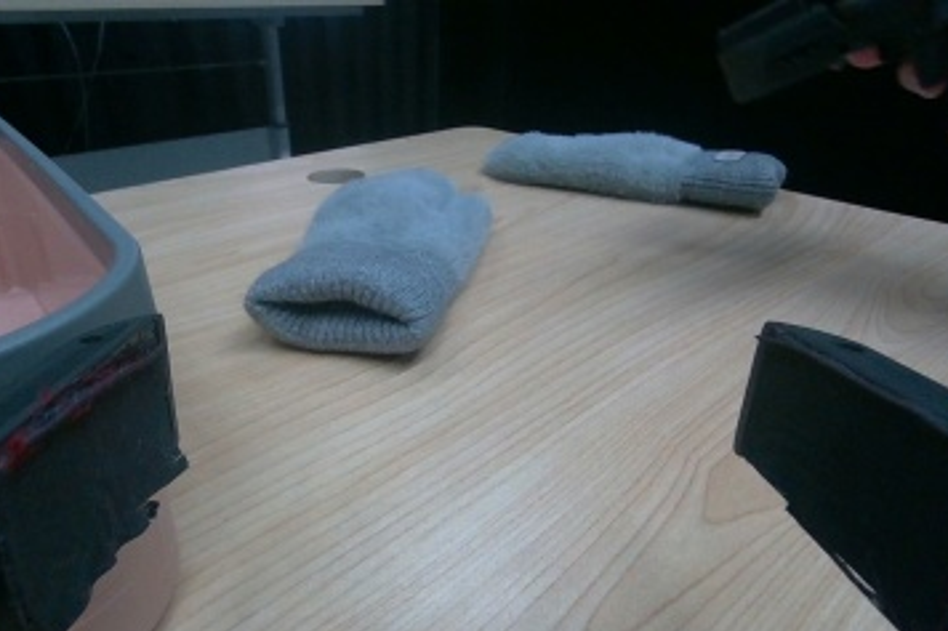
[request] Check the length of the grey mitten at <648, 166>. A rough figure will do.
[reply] 208 millimetres
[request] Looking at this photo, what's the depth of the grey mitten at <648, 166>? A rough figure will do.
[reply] 424 millimetres
